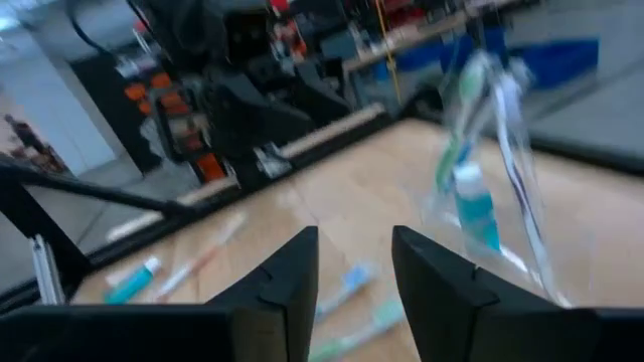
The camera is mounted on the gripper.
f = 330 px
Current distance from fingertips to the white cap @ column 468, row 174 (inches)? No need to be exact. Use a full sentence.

The gap from the gripper tips to the white cap @ column 468, row 174 is around 8 inches.

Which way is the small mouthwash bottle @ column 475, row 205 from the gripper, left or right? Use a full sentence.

To bring the tool in line with the small mouthwash bottle @ column 475, row 205, nudge it right.

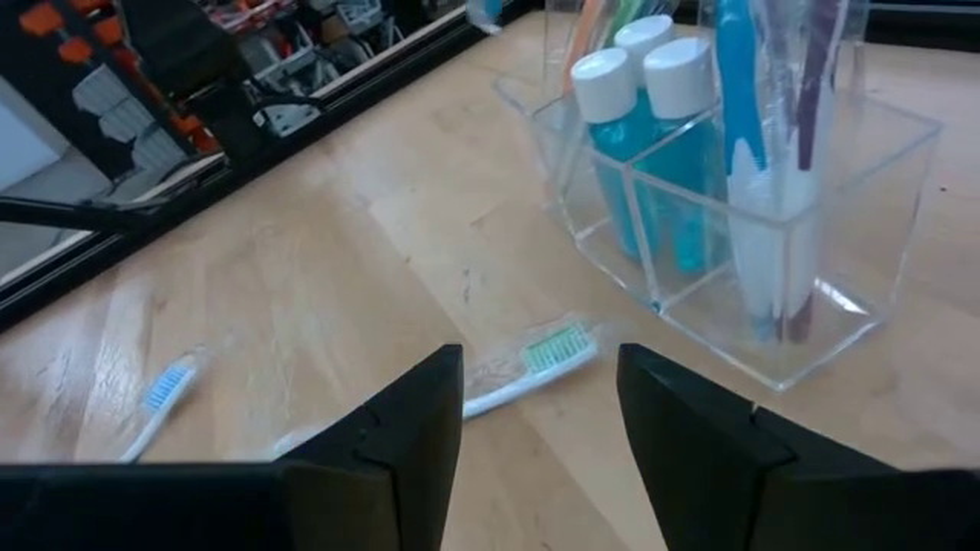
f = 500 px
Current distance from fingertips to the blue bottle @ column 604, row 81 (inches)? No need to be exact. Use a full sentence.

The gap from the gripper tips to the blue bottle @ column 604, row 81 is around 5 inches.

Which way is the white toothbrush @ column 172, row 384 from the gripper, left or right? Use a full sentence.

To bring the tool in line with the white toothbrush @ column 172, row 384, nudge it left.

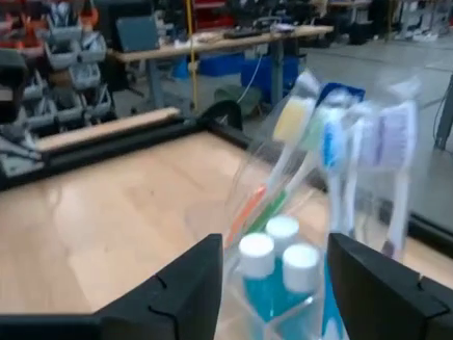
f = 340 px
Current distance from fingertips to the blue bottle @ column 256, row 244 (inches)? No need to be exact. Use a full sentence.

The gap from the gripper tips to the blue bottle @ column 256, row 244 is around 4 inches.

